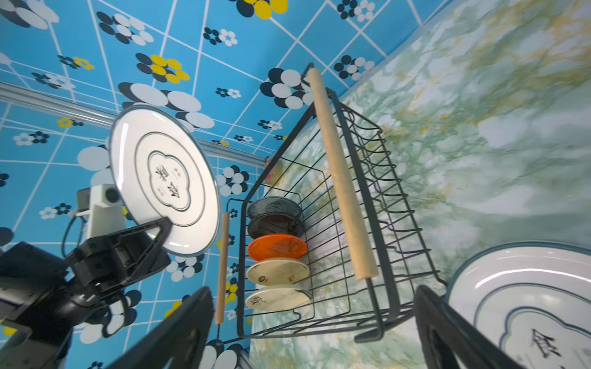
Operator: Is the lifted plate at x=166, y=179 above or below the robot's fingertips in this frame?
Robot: above
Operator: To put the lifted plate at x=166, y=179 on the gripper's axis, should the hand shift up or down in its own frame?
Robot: down
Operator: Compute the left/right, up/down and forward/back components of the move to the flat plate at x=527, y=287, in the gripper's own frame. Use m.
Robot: 0.209 metres right; 0.090 metres down; 0.069 metres forward
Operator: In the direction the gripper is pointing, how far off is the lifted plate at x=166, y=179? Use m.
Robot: around 0.192 metres
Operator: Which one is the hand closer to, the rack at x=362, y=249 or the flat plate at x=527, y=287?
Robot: the rack
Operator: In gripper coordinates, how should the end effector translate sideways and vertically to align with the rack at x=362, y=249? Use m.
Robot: 0.042 metres right; 0.033 metres down
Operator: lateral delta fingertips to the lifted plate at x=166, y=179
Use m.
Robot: 0.197 metres left
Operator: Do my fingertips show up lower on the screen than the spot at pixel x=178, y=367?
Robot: no
